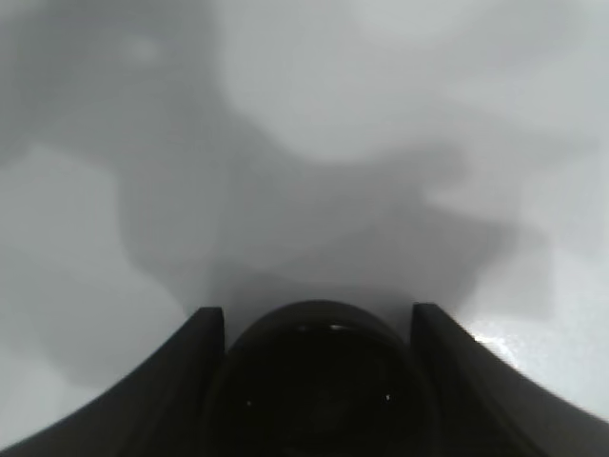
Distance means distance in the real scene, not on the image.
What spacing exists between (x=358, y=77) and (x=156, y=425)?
0.091m

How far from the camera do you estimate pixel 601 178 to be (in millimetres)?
127

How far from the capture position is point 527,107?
0.409ft

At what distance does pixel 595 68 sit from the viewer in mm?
124

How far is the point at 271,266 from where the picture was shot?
127mm

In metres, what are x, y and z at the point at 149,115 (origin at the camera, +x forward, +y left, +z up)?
(0.123, 0.040, 0.025)

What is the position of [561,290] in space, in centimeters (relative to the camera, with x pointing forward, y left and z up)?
(12.9, -6.9, -2.1)

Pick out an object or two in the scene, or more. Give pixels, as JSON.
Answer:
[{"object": "teacup", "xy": [324, 390]}]

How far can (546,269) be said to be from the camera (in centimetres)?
12.8

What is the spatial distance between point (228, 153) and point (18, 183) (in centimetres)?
5.4

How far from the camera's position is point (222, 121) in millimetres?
124

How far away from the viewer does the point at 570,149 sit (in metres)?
0.126

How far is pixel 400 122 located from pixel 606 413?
9.9 centimetres

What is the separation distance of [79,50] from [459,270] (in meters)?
0.114

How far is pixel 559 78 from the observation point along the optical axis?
0.408 ft
